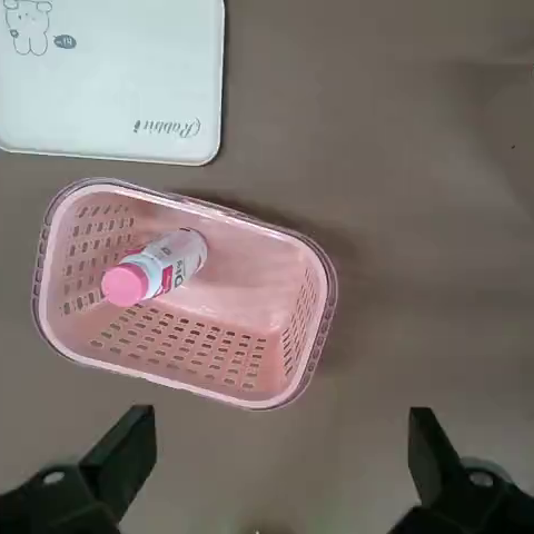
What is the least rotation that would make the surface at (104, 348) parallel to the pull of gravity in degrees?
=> 6°
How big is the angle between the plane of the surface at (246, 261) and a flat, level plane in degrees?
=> 4°
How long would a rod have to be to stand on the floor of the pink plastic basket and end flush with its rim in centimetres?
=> 16.7 centimeters
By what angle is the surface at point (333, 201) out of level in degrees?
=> 0°
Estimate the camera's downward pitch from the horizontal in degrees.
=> 77°
